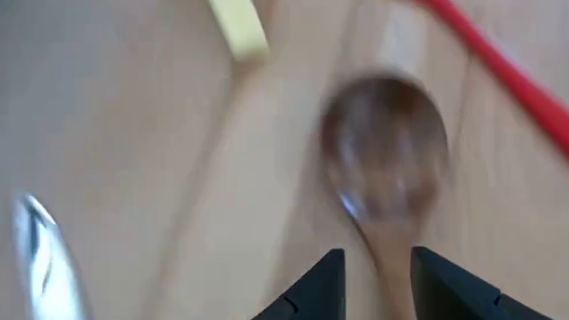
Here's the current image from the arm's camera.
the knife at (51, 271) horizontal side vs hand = Left.
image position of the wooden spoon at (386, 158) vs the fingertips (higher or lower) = Higher.
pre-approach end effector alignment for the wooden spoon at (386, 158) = Right 1.1cm / up 1.3cm.
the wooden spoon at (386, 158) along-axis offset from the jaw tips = 7.0cm.
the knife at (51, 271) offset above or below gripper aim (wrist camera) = Down 2.4cm.
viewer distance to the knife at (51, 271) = 14.9cm.
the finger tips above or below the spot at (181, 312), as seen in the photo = Above.
